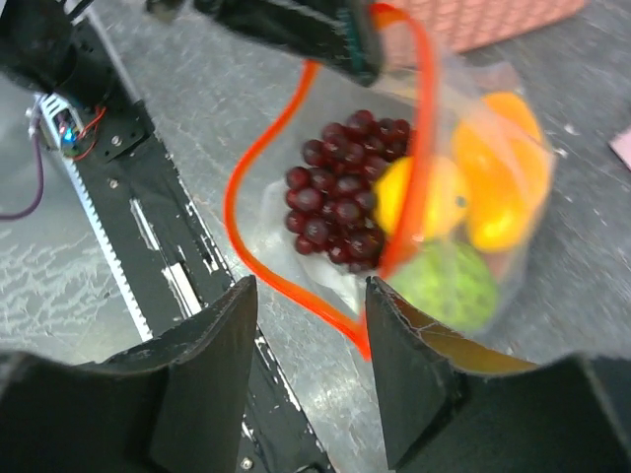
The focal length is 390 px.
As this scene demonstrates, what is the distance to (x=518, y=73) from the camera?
0.387 meters

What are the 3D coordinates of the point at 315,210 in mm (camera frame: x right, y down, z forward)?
(1, -19, 272)

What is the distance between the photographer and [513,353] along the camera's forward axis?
1.167 ft

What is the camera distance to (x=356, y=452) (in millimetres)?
373

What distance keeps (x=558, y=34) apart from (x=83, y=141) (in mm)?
551

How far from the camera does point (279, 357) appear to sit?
0.400 metres

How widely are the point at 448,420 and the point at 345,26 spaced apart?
0.499ft

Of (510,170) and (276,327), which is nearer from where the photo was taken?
(510,170)

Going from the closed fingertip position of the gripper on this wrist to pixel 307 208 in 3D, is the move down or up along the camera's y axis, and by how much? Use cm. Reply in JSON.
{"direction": "up", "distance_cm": 3.7}

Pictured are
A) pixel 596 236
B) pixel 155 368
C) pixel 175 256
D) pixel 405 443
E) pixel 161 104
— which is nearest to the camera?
pixel 155 368

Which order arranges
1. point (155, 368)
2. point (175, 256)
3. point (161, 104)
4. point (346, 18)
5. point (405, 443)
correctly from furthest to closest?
point (161, 104), point (175, 256), point (346, 18), point (405, 443), point (155, 368)

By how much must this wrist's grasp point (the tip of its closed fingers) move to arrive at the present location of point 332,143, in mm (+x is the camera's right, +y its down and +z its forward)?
(14, -80, 110)

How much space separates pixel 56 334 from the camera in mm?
455

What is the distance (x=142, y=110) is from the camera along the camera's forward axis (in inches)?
18.50

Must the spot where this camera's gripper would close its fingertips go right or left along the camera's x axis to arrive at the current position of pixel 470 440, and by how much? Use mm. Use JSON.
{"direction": "right", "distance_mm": 25}

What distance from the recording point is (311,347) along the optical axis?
0.395 m

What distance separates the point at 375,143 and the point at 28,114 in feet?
1.621

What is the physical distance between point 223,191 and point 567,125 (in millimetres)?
360

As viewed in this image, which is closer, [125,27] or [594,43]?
[594,43]

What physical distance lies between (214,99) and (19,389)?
466 millimetres

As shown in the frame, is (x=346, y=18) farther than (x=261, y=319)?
No

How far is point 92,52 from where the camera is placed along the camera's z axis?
19.53 inches

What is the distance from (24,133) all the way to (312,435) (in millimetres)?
525

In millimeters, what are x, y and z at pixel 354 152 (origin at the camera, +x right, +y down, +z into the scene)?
(27, -58, 263)

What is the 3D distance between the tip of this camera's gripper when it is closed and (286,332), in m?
0.267

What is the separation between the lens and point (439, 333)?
91 mm

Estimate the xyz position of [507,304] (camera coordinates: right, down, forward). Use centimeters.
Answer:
(18.1, 6.2, 36.1)
